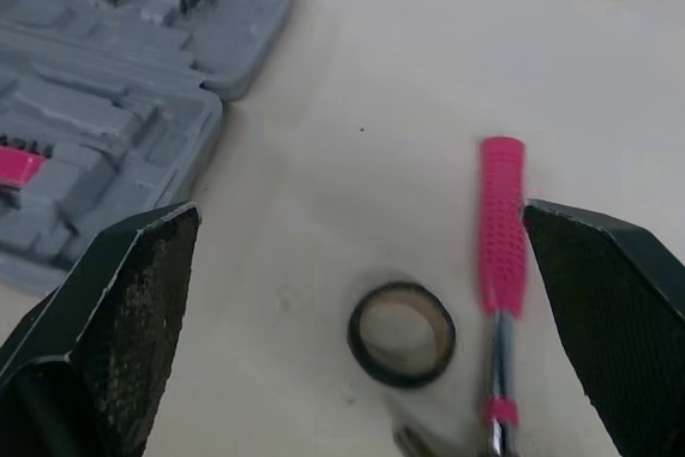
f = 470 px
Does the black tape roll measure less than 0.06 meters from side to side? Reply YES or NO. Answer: YES.
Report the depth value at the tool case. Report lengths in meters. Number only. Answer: 0.272
